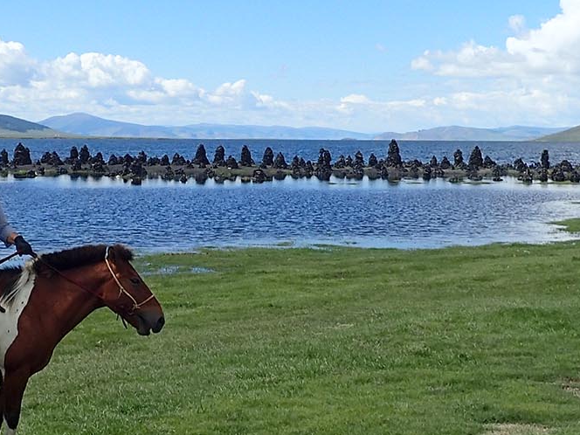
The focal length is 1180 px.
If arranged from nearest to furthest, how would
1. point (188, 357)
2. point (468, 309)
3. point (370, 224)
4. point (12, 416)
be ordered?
1. point (12, 416)
2. point (188, 357)
3. point (468, 309)
4. point (370, 224)

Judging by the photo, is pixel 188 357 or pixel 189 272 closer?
pixel 188 357

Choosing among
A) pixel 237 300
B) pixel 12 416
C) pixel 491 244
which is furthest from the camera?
pixel 491 244

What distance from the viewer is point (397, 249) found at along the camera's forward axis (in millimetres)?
45771

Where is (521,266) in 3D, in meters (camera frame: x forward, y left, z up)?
(33.70, -6.41, -1.38)

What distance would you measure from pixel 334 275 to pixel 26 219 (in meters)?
32.1

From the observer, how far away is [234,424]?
12.4 m

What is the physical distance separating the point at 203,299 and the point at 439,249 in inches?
711

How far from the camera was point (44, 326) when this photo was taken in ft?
34.8

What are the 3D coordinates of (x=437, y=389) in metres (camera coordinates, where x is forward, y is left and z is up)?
(14.55, -1.77, -2.08)

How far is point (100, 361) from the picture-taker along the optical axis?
18753 millimetres

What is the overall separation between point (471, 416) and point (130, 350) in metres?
8.51

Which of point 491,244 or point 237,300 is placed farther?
point 491,244

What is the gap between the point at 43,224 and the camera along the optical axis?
191 ft

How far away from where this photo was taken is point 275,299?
27.4 m

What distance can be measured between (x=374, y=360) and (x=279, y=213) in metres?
50.9

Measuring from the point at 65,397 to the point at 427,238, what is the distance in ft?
126

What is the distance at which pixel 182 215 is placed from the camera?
65.0 meters

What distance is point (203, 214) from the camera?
65952 millimetres

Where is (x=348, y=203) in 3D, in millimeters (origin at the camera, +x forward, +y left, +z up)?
(77194, -3760, 875)

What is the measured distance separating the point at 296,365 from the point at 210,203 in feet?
199

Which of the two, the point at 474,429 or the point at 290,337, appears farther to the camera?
the point at 290,337

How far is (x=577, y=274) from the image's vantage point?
30683 mm
